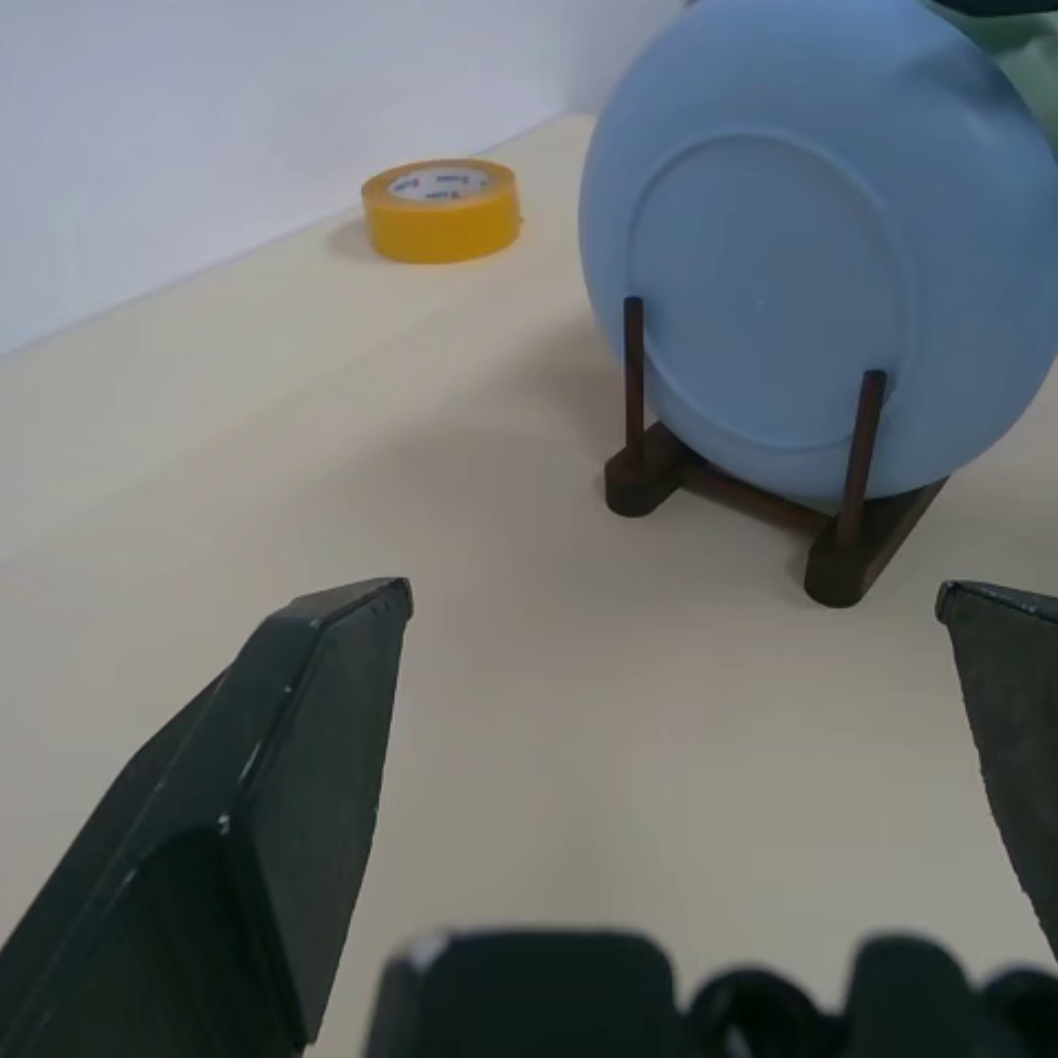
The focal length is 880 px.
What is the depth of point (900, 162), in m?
0.227
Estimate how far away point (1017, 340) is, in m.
0.249
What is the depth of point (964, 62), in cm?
22.1
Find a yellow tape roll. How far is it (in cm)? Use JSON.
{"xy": [444, 210], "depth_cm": 53.1}
